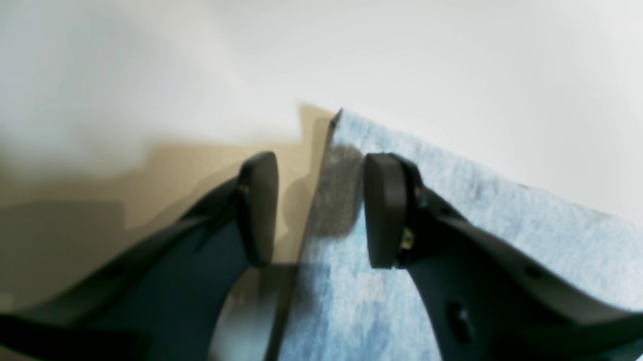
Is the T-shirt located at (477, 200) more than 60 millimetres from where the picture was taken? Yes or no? Yes
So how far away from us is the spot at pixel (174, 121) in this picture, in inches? I'd say 4 inches.
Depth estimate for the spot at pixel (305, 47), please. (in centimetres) About 12 centimetres.
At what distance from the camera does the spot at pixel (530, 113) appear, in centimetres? The depth is 14 centimetres.
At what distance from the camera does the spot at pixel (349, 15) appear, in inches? About 5 inches.
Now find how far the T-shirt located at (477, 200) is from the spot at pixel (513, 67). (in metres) About 0.07 metres, straight-line.
